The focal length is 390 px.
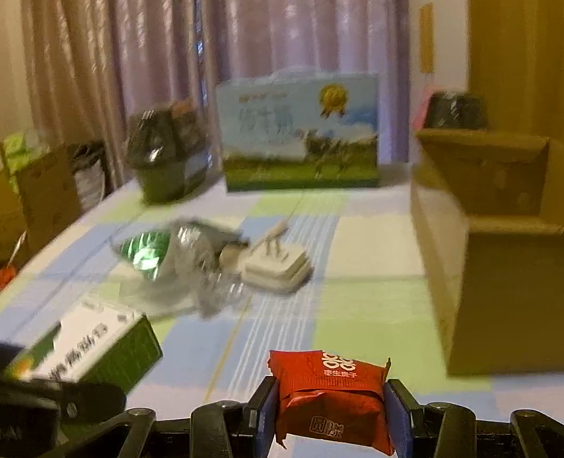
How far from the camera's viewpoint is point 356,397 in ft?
0.392

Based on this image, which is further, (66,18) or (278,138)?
(66,18)

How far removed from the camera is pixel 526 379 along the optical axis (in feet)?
0.837

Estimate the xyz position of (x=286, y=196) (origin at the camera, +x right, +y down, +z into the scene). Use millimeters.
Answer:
(7, -54, 677)

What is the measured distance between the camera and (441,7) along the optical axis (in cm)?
84.9

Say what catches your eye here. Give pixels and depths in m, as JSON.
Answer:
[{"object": "milk carton", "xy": [299, 131], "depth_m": 0.650}, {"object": "red snack packet", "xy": [333, 395], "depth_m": 0.118}]

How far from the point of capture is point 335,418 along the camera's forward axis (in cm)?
11.9

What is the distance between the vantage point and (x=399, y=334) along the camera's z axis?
0.334m

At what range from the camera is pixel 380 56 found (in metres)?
1.389

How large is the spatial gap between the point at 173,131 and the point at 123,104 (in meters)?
1.136

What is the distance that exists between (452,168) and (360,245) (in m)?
0.175

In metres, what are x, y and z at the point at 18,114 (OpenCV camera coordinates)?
(-1.378, -0.647, 1.699)

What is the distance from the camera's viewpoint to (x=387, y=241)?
496mm

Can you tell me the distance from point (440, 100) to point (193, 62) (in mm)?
1192

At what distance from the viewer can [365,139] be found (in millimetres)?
637

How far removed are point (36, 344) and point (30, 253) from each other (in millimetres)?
1159

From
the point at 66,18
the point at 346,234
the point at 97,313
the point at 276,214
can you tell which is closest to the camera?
the point at 97,313

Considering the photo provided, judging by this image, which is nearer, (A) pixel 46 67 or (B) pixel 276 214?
(B) pixel 276 214
